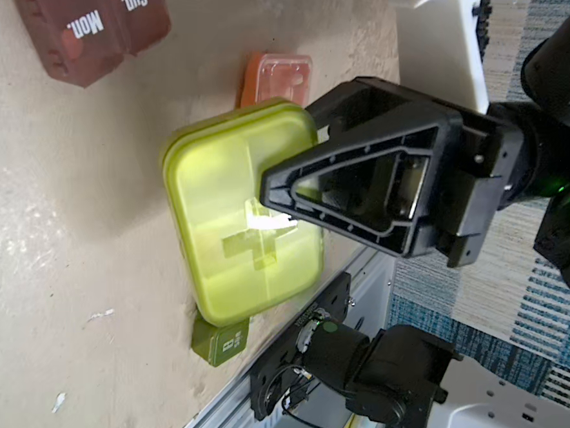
In camera coordinates, point (x=472, y=176) has a depth of 8 inches.
Between point (x=57, y=122) and point (x=473, y=286), the greater distance from the camera belongs to point (x=473, y=286).
The distance of point (x=46, y=418) from point (x=472, y=176) is about 9 inches.
Out of point (x=46, y=418) and point (x=455, y=317), closest to the camera is point (x=46, y=418).
